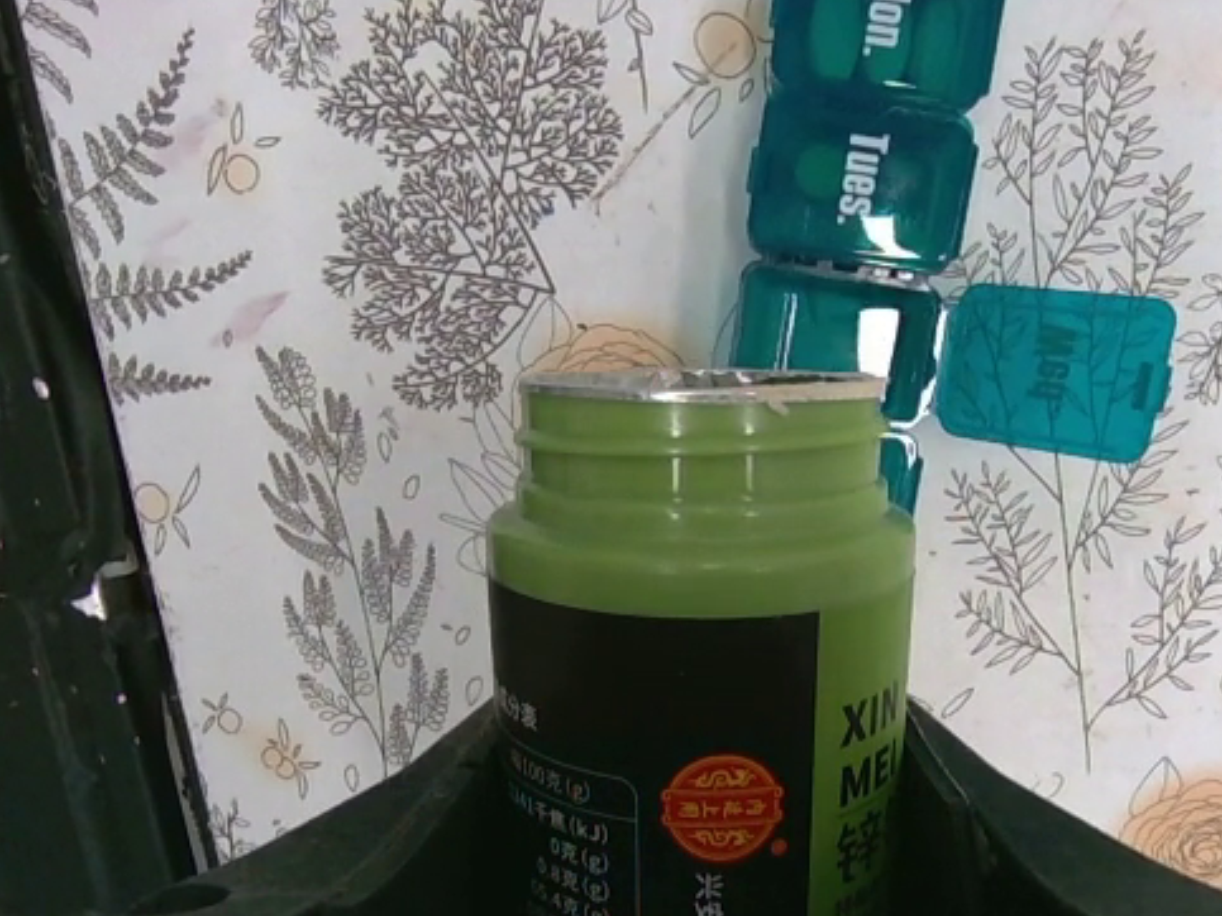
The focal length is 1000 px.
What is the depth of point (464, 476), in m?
0.21
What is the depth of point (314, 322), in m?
0.21
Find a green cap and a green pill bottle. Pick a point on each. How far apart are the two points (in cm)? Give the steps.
Green cap: at (912, 31), depth ≈ 17.4 cm
Green pill bottle: at (704, 550), depth ≈ 9.3 cm
Gap across the image ≈ 10.1 cm
Depth gap = 17.4 - 9.3 = 8.1 cm
Total distance = sqrt(gap across the image^2 + depth gap^2) = sqrt(10.1^2 + 8.1^2) = 12.9 cm
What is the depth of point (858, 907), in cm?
11.0
